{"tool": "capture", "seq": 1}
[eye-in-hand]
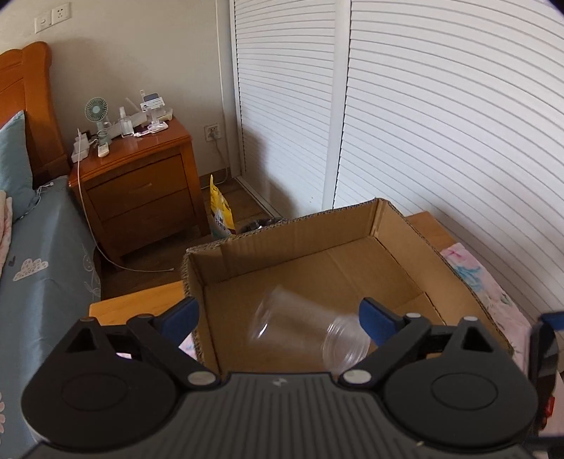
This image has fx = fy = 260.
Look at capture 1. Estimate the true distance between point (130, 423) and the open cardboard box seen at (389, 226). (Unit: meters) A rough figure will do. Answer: 0.33 m.
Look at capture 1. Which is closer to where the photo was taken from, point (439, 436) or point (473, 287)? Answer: Point (439, 436).
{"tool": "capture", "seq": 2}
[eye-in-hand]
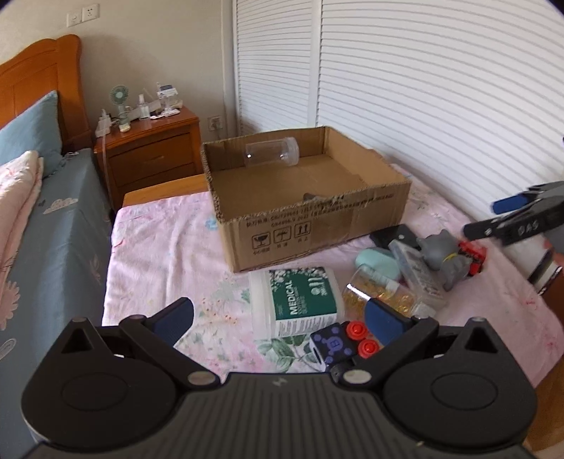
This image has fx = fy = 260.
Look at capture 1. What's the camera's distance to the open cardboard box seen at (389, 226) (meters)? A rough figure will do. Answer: 0.32 m.
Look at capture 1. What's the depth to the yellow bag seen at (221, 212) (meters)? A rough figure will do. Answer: 0.90 m.
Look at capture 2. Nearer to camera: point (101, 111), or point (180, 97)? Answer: Point (101, 111).
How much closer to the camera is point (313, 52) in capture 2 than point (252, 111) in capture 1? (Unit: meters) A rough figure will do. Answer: 0.39 m.
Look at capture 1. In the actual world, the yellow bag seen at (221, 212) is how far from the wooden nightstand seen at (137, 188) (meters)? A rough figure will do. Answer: 0.32 m.
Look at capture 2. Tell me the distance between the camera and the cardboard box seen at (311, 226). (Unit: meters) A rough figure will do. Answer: 0.29 m.
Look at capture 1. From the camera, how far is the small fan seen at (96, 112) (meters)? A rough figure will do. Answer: 0.76 m.
